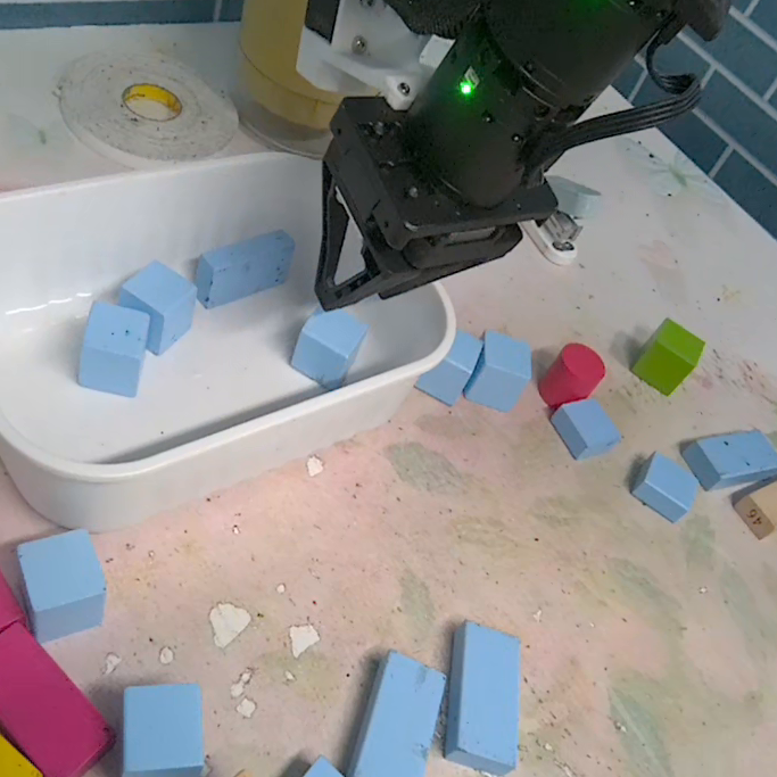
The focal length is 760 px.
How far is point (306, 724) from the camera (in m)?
0.330
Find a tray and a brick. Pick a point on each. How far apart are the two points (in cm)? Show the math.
Tray: at (191, 481), depth ≈ 35.3 cm
Brick: at (246, 267), depth ≈ 43.4 cm
Offset in the image plane ≈ 11.2 cm
Depth offset = 43.4 - 35.3 = 8.1 cm
Straight-line distance = √(offset in the image plane² + depth offset²) = √(11.2² + 8.1²) = 13.8 cm
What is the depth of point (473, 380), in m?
0.451
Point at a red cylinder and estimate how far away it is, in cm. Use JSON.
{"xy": [571, 373], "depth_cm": 45.9}
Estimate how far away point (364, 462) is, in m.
0.415
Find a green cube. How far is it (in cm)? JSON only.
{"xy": [668, 353], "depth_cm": 50.6}
